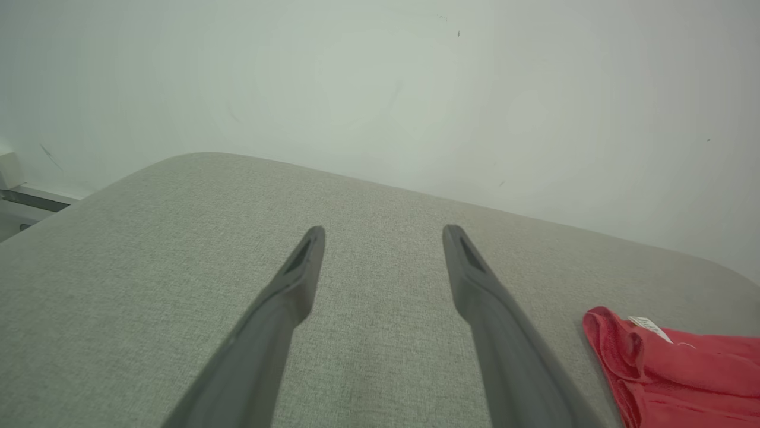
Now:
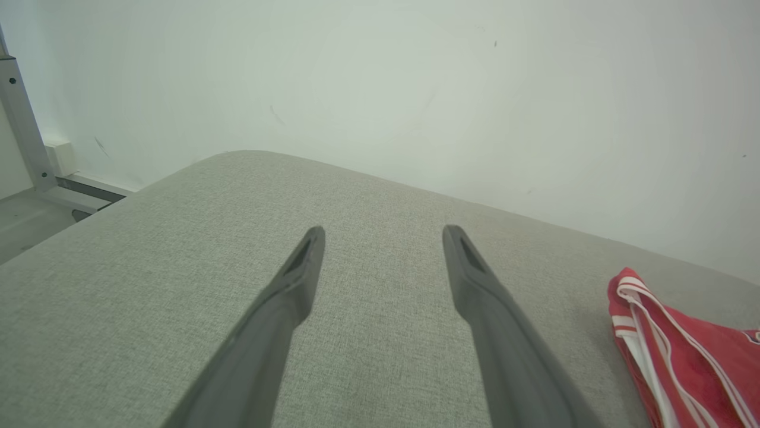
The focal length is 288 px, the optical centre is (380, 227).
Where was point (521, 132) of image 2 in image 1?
[489, 124]
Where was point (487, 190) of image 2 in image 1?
[458, 184]
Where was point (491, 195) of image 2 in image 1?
[463, 188]
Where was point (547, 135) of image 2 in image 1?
[515, 125]
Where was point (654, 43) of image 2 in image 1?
[616, 28]
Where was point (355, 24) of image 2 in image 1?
[312, 14]
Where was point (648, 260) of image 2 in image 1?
[618, 248]
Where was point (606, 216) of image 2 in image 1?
[577, 205]
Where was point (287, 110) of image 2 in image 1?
[245, 108]
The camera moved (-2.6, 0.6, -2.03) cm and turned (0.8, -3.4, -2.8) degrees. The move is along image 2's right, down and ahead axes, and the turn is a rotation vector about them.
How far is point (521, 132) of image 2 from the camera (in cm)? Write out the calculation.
Match in image 1: (489, 124)
Lens distortion: small
With the camera's turn undone = (489, 124) rotated by (-0.8, 3.4, 2.8) degrees = (513, 132)
Parallax in x = 513 − 521 = -8 px, too small to triangulate
Estimated depth ≈ 57.0 cm
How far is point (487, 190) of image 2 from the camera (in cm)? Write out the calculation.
Match in image 1: (458, 184)
Lens distortion: small
With the camera's turn undone = (458, 184) rotated by (-0.8, 3.4, 2.8) degrees = (478, 192)
Parallax in x = 478 − 487 = -9 px, too small to triangulate
Estimated depth ≈ 63.5 cm
